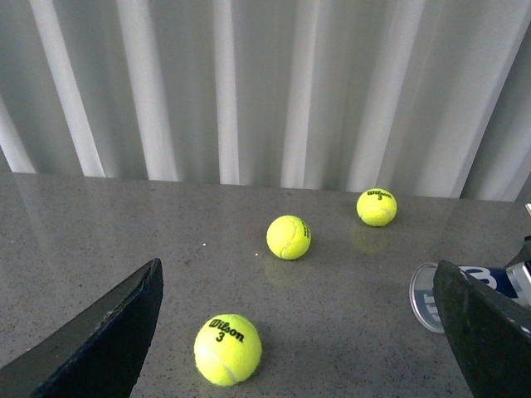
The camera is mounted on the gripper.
- Describe the move, relative to the hand, that would put the fingertips at the tennis ball at (x=227, y=347). Round it. Reply in plain English.
- 0.04 m to the left, 0.21 m down and 0.13 m forward, gripper frame.
- Project the fingertip-to-can at (x=499, y=278) vector onto the approach axis: how long is it? Round it. Reply in plain English.
- 0.16 m in the pointing direction.
- Does the end effector need a leftward or rightward shift to align with the can at (x=499, y=278)? Reply in plain English.
- Easy: right.
- To line the tool tip up with the can at (x=499, y=278), do you move up or down in the image? Reply in plain English.
- That's a move down.
